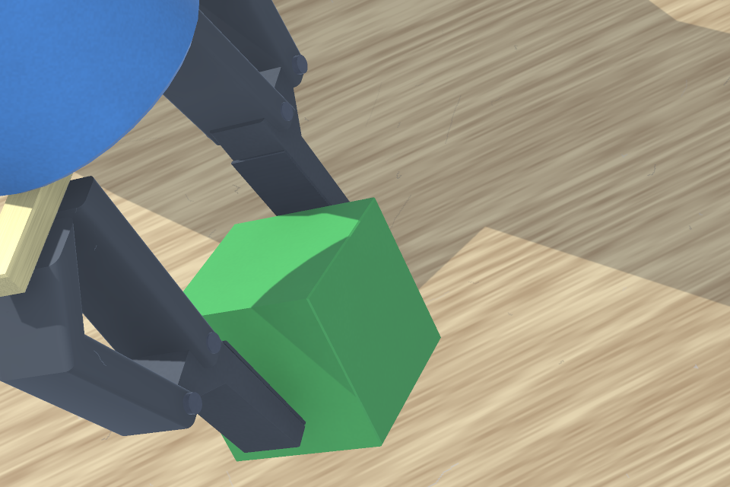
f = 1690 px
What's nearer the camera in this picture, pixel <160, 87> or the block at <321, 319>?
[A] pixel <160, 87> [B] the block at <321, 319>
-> [A]
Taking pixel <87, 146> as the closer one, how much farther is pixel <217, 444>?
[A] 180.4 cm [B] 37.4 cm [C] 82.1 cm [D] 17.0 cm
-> [D]
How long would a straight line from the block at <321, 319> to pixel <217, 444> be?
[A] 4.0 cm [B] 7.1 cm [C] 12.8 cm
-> [C]
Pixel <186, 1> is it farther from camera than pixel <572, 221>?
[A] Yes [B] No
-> [B]
